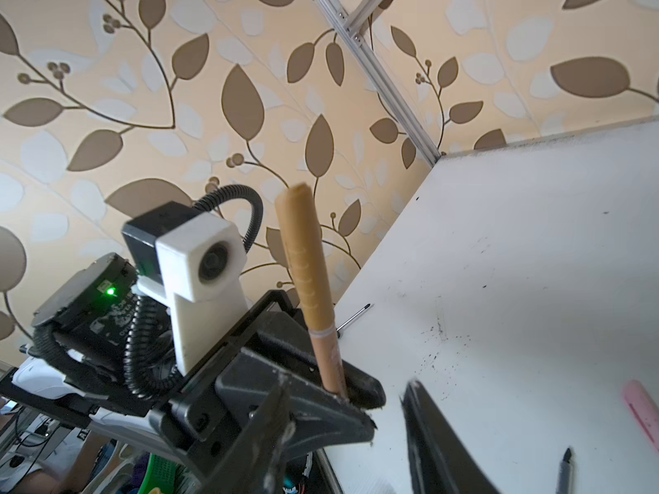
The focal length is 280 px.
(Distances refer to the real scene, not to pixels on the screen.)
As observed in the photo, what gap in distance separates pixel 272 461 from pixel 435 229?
0.618 meters

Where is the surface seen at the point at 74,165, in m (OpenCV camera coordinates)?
(-0.501, -0.151, 0.578)

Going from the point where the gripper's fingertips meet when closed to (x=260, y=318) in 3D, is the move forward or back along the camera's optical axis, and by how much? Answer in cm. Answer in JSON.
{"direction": "forward", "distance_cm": 9.0}

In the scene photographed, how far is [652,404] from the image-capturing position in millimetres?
238

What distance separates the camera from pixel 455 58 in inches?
22.99

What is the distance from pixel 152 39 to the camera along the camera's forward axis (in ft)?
1.942

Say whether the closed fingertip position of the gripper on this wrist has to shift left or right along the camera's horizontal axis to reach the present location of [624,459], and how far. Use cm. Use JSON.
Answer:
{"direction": "right", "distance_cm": 26.0}

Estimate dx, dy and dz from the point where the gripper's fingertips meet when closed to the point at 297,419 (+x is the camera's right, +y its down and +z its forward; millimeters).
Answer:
(-22, 41, 62)

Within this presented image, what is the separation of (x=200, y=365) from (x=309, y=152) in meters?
0.652

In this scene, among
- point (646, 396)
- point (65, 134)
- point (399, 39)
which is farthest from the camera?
point (399, 39)

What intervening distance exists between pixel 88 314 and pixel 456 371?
0.419 meters

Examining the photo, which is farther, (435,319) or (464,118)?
(464,118)

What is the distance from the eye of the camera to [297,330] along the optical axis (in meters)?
0.171

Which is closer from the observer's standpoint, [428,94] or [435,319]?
[435,319]

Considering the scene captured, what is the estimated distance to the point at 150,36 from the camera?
1.935 feet

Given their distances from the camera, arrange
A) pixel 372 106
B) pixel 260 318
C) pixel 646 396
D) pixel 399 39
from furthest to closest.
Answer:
1. pixel 372 106
2. pixel 399 39
3. pixel 646 396
4. pixel 260 318

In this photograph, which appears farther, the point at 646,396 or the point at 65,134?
the point at 65,134

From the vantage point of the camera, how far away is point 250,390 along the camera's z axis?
14.3cm

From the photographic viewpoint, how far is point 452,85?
64.2 centimetres

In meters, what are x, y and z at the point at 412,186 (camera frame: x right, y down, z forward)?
(0.275, -0.187, 0.884)

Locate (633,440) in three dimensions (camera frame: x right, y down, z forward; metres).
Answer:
(0.278, 0.166, 0.237)

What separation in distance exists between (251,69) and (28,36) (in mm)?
384

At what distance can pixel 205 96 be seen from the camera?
0.640 metres

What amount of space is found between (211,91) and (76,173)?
1.016 feet

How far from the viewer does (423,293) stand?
53.5 centimetres

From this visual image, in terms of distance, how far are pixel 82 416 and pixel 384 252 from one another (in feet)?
1.972

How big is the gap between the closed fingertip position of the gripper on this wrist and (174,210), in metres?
0.119
